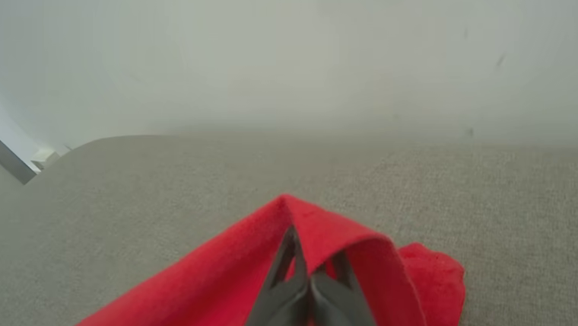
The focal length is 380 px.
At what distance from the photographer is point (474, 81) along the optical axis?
1.230 feet

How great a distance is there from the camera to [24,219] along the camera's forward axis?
1.398ft

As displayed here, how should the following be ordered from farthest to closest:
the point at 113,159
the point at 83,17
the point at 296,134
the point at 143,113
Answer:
1. the point at 143,113
2. the point at 83,17
3. the point at 296,134
4. the point at 113,159

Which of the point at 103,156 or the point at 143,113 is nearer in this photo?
the point at 103,156

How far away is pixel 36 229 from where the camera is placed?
15.53 inches

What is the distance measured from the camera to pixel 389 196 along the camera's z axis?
254 mm

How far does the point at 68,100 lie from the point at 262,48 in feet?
1.68

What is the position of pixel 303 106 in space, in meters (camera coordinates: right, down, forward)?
(0.019, -0.075, 0.510)

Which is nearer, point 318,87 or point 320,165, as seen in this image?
point 320,165

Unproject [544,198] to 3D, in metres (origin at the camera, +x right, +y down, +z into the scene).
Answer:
(0.154, 0.020, 0.208)

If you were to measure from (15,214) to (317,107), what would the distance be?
1.260ft

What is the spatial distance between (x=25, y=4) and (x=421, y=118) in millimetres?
645

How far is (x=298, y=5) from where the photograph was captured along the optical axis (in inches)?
16.64

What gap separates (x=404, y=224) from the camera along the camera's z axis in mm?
227

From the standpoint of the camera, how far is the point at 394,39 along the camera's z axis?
1.288 ft

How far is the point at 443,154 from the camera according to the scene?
277 mm

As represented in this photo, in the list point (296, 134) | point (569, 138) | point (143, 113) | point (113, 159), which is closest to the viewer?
point (569, 138)

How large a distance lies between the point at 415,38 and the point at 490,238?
24.8 centimetres

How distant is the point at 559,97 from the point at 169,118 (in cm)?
56.4

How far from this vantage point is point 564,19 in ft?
1.00

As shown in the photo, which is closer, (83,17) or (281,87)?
(281,87)

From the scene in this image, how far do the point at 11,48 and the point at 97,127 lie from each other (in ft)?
0.65

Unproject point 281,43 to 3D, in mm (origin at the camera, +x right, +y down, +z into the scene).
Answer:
(-8, -139, 464)
